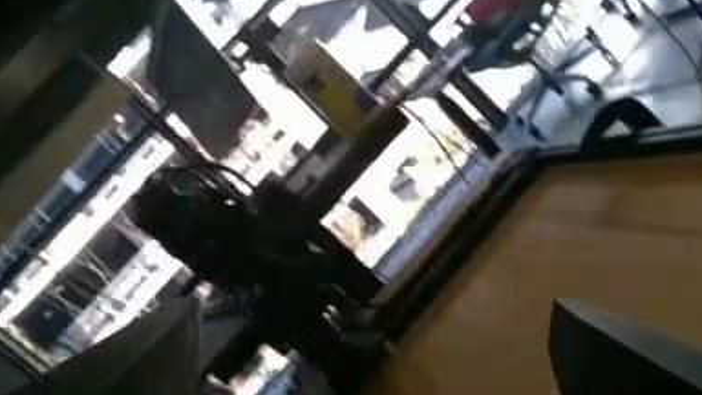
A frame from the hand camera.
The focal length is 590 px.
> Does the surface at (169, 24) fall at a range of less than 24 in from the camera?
no
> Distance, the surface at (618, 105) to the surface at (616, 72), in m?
I get 2.156 m.
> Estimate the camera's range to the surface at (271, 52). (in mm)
1460 mm, roughly.
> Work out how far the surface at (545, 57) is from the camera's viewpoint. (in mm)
Roughly 2839 mm from the viewpoint.
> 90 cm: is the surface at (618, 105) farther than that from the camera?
no
